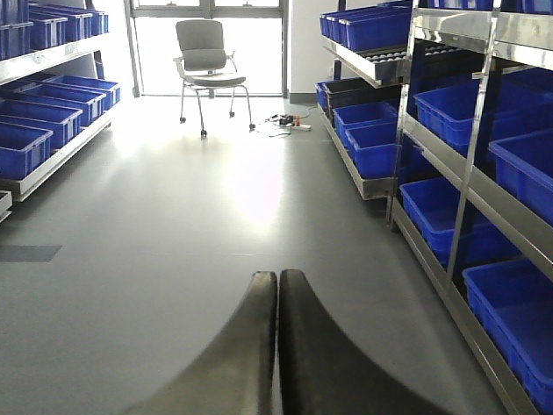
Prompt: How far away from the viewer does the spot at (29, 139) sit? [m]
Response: 2.378

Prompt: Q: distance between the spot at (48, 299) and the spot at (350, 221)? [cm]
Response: 138.9

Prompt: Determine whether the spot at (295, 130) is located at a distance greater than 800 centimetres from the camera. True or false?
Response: false

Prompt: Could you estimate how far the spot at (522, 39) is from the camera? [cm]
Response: 99.6

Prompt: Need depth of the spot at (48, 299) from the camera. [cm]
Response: 166.2

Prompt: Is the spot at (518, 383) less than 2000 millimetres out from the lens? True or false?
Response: true

